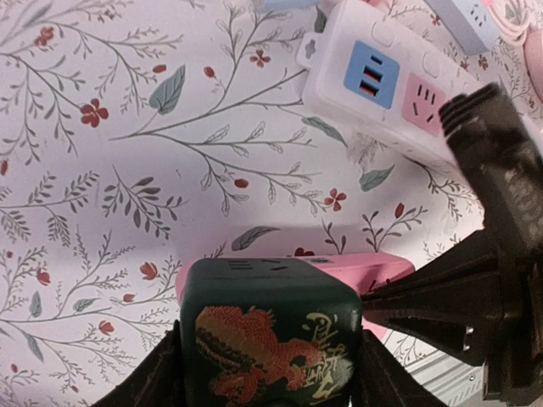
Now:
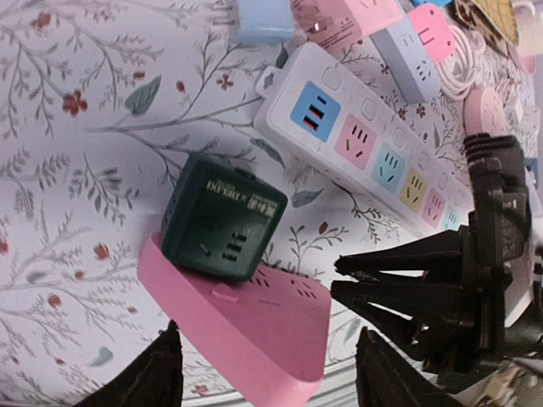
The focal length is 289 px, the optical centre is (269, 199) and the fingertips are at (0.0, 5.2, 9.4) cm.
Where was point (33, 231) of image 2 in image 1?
[72, 258]
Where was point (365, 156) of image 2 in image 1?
[436, 120]
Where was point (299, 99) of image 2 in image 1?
[351, 63]
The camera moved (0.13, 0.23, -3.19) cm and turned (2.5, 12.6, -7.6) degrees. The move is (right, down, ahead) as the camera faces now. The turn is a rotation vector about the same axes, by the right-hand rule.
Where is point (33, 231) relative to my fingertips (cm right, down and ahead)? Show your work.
Match in image 1: (72, 258)
Lens distortion: too large to triangulate
Depth by eye ≈ 15.5 cm
Right of the camera ≈ -16.5 cm
Down from the camera ≈ 2.3 cm
From the fingertips = (right, down, depth) − fingertips = (-16.5, 2.3, 15.5) − (0.0, 5.2, 9.4) = (-16.5, -2.9, 6.1) cm
Is that point where the fingertips would close? no
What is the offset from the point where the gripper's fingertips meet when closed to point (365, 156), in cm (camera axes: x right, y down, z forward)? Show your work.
Match in image 1: (436, 120)
Lens distortion: too large to triangulate
Depth by eye ≈ 21.9 cm
Right of the camera ≈ 7.6 cm
Down from the camera ≈ -3.4 cm
From the fingertips = (right, down, depth) − fingertips = (7.6, -3.4, 21.9) − (0.0, 5.2, 9.4) = (7.6, -8.6, 12.5) cm
Is that point where the fingertips would close? no
